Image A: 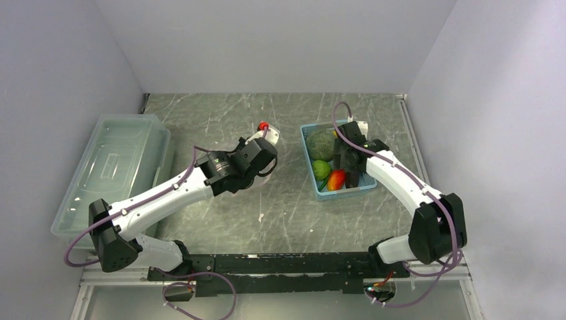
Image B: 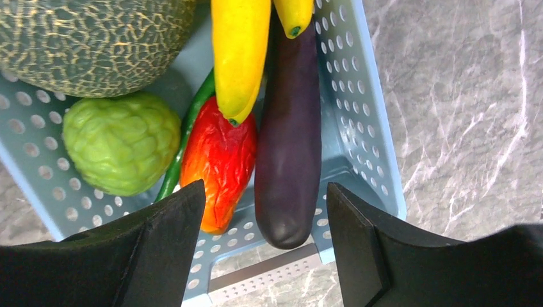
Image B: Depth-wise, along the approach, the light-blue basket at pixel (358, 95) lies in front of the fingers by 2.5 inches.
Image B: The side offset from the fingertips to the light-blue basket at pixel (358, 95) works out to 2.3 inches to the right.
